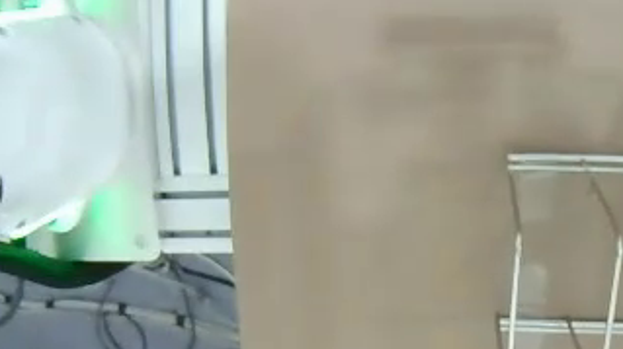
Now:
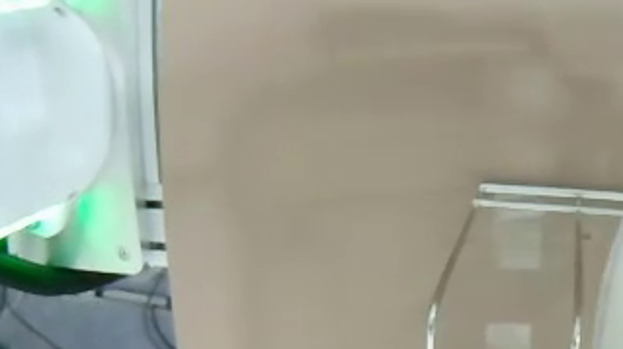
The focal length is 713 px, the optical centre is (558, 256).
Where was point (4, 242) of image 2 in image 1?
[24, 239]
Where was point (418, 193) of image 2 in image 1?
[457, 163]
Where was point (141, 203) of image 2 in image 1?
[157, 195]
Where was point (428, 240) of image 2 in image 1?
[465, 200]
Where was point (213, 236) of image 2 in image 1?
[277, 208]
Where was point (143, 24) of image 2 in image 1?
[158, 30]
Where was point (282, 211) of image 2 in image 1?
[340, 183]
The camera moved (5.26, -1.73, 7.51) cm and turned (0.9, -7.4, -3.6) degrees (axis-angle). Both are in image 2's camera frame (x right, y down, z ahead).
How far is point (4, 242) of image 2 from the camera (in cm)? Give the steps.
Same point in image 1: (24, 239)
Lens distortion: too large to triangulate
Estimated depth ≈ 39.1 cm
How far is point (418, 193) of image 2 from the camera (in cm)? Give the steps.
Same point in image 1: (457, 163)
Lens distortion: small
Corrected for the turn = (457, 163) rotated by (-0.9, 7.4, 3.6) degrees = (555, 172)
Disparity in x = 555 - 418 = 137 px
Pixels from centre = 555 - 558 = -3 px
Depth = (focal length × move right - pixels from centre × move ahead) / disparity = (713 × 5.26 - (-3) × 7.51) / 137 = (3750.38 - (-22.53)) / 137 = 3772.91 / 137 = 27.5 cm
